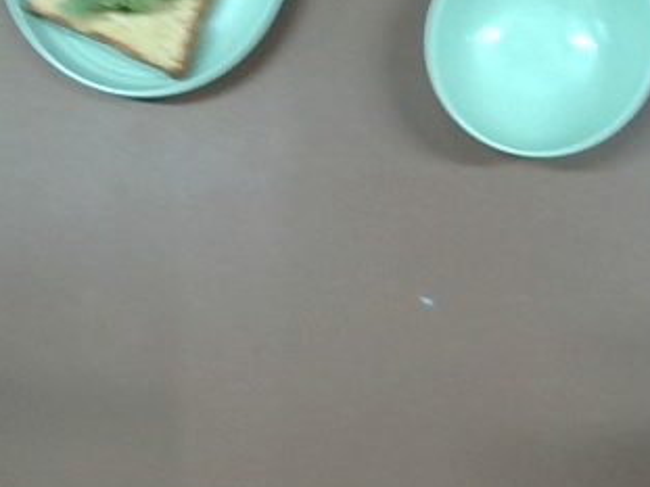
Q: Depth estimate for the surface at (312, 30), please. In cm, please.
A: The depth is 55.2 cm.
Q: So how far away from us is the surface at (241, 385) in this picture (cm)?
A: It's about 56.2 cm away.
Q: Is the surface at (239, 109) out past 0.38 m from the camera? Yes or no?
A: yes
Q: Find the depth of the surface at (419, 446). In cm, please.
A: Its depth is about 54.5 cm.
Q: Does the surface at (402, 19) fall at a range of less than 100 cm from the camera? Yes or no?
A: yes
